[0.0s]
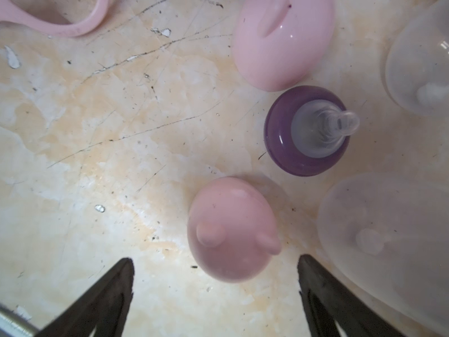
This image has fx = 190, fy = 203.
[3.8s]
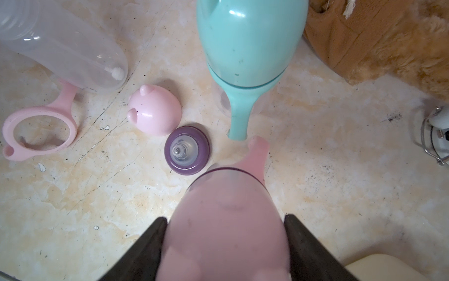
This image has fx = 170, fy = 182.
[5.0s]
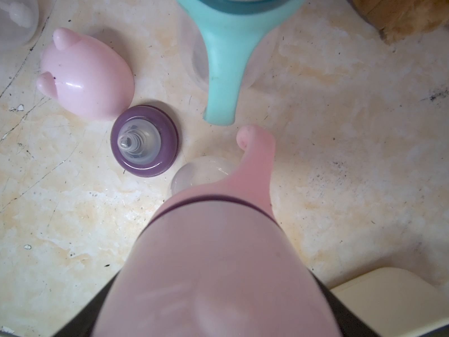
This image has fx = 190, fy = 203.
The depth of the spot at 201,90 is 19.7 cm.
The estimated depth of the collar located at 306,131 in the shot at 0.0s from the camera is 14.2 cm.
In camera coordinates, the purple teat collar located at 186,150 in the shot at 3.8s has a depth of 22.7 cm.
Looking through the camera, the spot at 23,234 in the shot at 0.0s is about 14.3 cm away.
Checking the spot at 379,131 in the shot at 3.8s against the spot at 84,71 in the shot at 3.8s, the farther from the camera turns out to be the spot at 379,131 in the shot at 3.8s.
